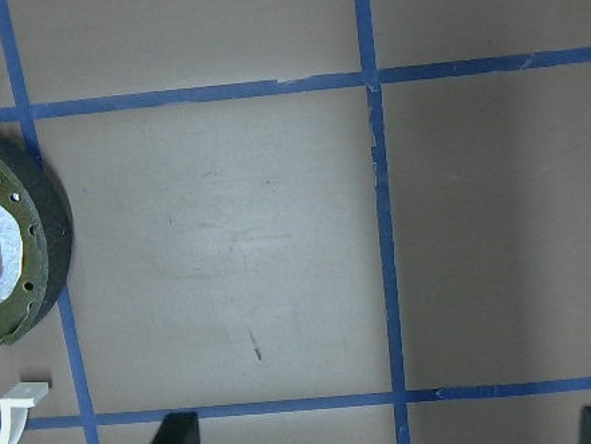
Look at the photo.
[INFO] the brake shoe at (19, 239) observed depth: 44.9 centimeters
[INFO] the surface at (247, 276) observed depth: 45.5 centimeters
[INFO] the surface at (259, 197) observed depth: 43.8 centimeters
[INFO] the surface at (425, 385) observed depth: 46.5 centimeters
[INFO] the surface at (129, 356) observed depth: 48.1 centimeters
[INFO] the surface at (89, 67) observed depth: 42.6 centimeters
